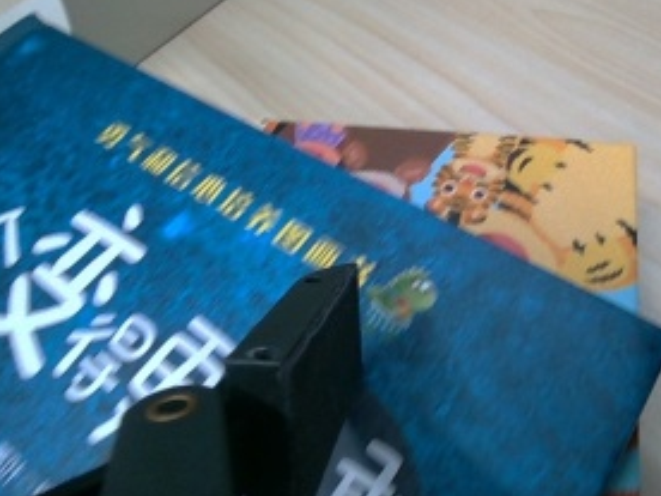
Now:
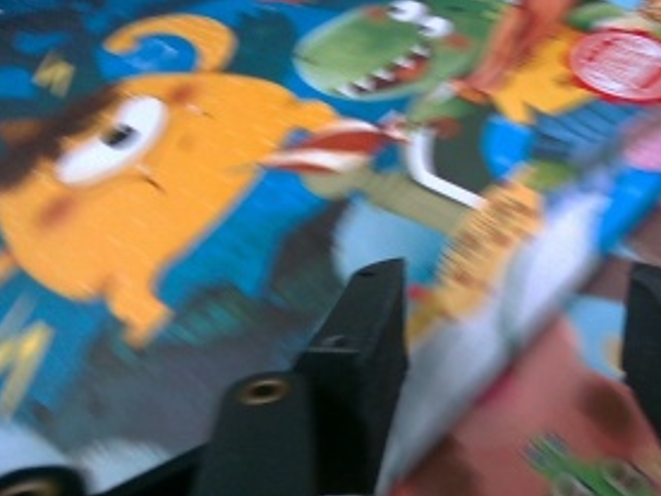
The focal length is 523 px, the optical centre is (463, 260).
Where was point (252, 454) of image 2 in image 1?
on the gripper
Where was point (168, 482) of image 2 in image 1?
on the gripper
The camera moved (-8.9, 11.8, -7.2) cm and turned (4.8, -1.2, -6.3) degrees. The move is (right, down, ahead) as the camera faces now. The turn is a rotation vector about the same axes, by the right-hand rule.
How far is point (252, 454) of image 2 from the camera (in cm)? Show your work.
In image 1: it moves with the camera, so can't triangulate
Depth: about 5.3 cm
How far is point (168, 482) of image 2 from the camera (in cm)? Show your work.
In image 1: it moves with the camera, so can't triangulate
Depth: about 5.9 cm
